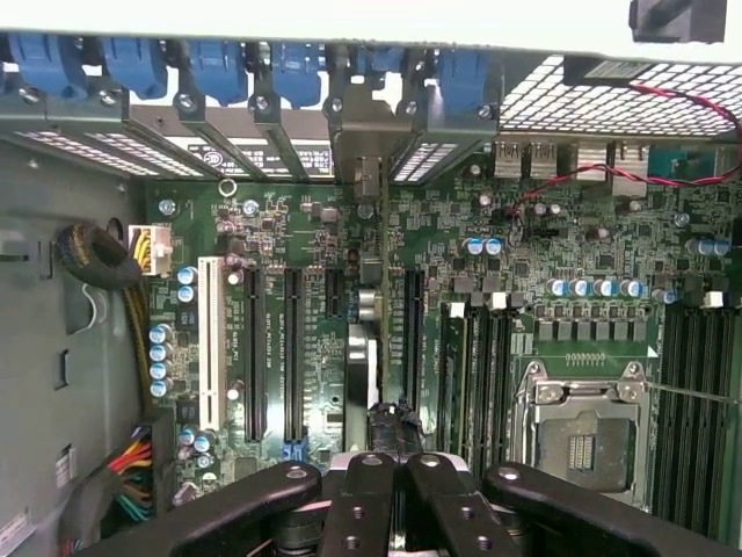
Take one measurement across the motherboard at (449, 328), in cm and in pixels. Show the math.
Real span ≈ 31.0 cm
Endpoints: (151, 314), (729, 343)
Span in the image = √((729 - 151)² + (343 - 314)²) = 579 px
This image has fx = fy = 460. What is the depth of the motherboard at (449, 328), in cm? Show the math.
Depth = focal length · real span / span in the image = 460 · 31.0 / 579 = 24.6 cm
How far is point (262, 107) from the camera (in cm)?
12.3
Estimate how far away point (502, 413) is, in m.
0.24
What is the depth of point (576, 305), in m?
0.24
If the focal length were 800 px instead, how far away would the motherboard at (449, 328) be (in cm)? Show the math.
Depth = focal length · real span / span in the image = 800 · 31.0 / 579 = 42.8 cm
